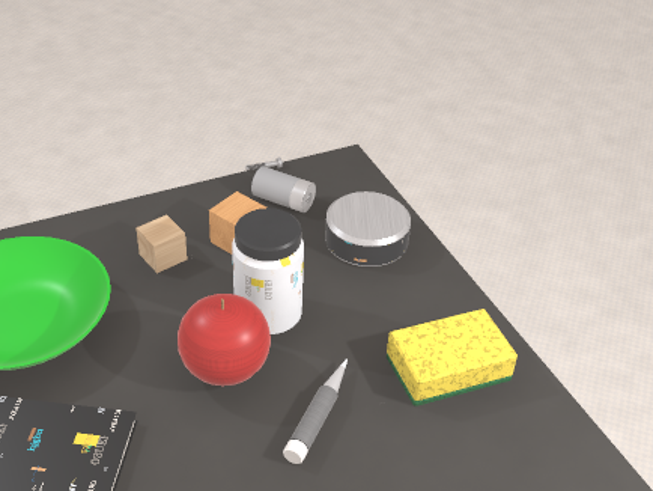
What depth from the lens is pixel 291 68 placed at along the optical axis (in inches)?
104.70

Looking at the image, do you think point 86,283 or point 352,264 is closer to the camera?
point 86,283

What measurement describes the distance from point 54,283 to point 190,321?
0.184 meters

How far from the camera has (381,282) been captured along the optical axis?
2.927 ft

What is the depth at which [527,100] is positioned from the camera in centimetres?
257.3

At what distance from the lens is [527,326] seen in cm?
189.9

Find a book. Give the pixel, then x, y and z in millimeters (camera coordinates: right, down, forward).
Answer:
(6,469), at (-246, 172, 697)

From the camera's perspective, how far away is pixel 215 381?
0.756 m

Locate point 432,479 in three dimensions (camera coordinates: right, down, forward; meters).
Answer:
(0.083, 0.183, 0.723)

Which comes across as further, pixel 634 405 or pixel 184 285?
pixel 634 405

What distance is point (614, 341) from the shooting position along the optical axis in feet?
6.160

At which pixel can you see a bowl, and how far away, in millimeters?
[12, 303], 843 millimeters

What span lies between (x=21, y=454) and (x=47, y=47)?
221.7cm

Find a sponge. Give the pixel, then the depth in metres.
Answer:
(450, 357), 0.777 metres

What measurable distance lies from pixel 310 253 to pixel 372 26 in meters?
2.083

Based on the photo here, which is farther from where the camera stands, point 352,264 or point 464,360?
point 352,264

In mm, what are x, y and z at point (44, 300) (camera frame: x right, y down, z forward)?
(-264, 52, 848)

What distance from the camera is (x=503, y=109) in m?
2.532

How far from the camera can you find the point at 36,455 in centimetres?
70.8

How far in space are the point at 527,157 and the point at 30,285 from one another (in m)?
1.717
